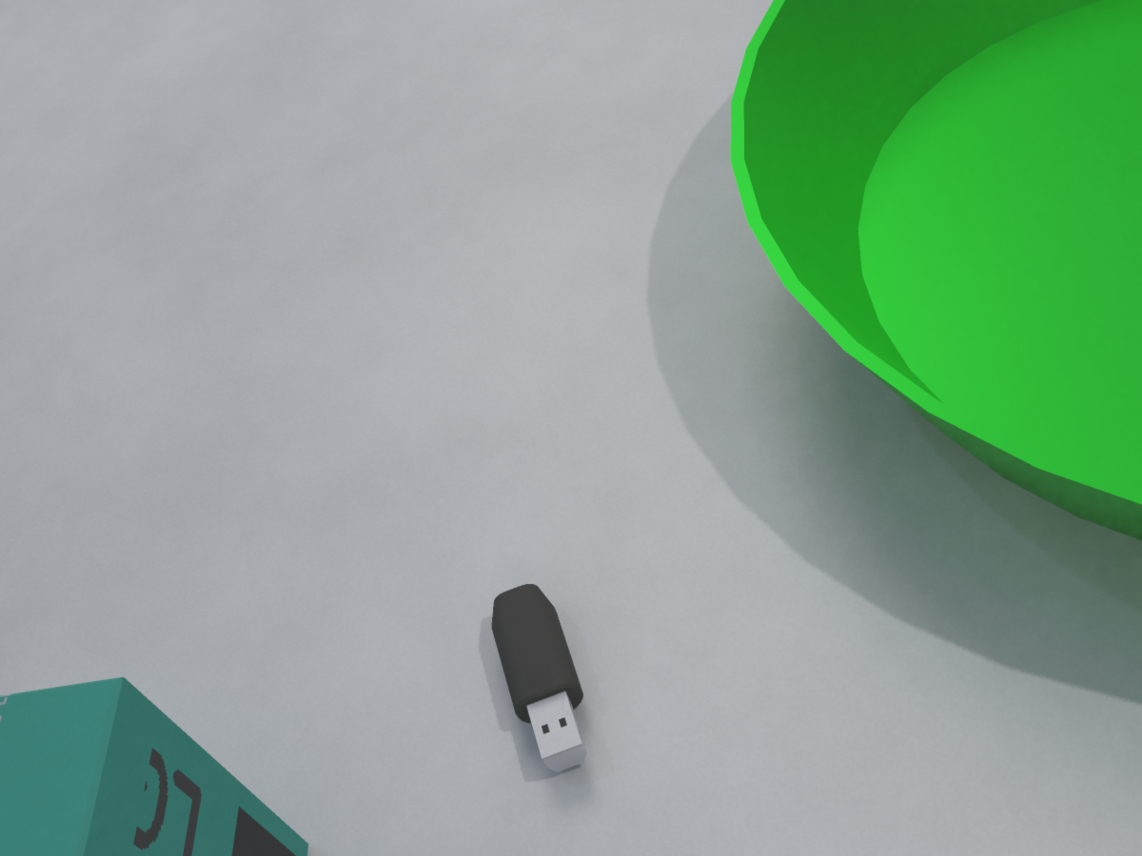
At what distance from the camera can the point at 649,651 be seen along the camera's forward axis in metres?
0.240

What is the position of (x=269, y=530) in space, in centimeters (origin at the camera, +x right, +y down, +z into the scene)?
(-7.2, 2.4, 28.3)

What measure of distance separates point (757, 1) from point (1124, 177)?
0.138m

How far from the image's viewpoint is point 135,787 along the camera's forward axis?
17.4cm

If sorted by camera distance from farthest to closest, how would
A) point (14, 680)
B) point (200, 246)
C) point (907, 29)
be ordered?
point (200, 246)
point (907, 29)
point (14, 680)

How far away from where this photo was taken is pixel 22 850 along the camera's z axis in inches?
6.34

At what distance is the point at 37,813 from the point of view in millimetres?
164

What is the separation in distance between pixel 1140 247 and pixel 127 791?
0.784ft

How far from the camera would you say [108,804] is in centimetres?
16.7

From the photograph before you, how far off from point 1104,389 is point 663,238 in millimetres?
118

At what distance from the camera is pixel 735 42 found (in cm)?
36.4

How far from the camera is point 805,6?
29.8 centimetres

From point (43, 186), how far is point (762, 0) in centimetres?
24.7

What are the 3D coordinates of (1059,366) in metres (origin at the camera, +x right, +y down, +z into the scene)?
(0.106, -0.013, 0.257)

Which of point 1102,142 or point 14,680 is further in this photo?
point 1102,142

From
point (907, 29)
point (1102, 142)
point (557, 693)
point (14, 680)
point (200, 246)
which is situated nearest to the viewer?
point (557, 693)

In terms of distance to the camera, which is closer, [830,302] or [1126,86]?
[830,302]

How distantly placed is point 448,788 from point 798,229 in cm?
14.1

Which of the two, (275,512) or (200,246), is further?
(200,246)

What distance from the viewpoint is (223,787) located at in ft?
0.657

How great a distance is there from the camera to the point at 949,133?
311 millimetres

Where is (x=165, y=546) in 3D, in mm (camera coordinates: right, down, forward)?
(-99, 29, 288)
